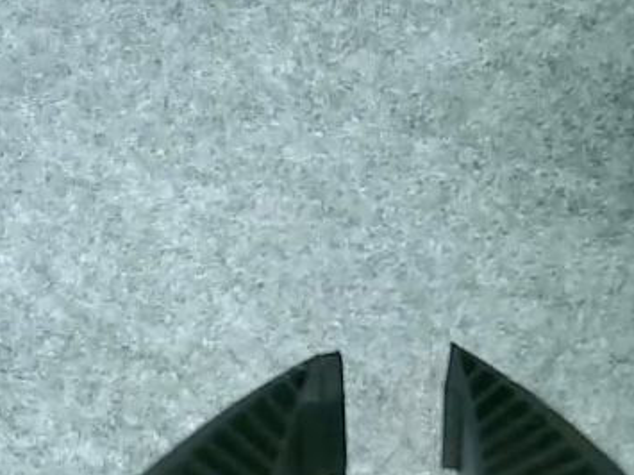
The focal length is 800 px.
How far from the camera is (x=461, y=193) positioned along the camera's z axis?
0.766 feet

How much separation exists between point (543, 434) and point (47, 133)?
0.20 m

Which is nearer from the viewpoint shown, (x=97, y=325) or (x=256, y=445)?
(x=256, y=445)

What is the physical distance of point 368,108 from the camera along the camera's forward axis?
0.24m

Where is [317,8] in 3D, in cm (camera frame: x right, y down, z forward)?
(0.0, -6.7, 23.7)

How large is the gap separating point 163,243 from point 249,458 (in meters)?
0.16

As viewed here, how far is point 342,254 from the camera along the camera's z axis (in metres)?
0.24

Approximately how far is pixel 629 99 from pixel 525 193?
0.127 ft

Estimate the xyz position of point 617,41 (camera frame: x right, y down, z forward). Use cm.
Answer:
(8.3, -5.5, 21.8)

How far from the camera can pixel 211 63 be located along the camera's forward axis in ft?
0.81

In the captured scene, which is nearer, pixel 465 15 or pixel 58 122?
pixel 465 15

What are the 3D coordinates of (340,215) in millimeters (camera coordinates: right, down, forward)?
(7, -7, 243)

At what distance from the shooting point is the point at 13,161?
10.49 inches

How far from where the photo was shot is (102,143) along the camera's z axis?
0.26 meters

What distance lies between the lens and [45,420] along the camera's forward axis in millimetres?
276

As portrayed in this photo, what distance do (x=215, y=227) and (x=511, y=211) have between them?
91 mm

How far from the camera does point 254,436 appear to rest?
112 millimetres

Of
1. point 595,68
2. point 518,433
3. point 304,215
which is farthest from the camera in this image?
point 304,215

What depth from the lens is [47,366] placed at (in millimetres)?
273

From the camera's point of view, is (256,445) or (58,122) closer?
(256,445)

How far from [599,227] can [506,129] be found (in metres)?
0.04

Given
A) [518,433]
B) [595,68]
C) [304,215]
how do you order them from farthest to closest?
1. [304,215]
2. [595,68]
3. [518,433]
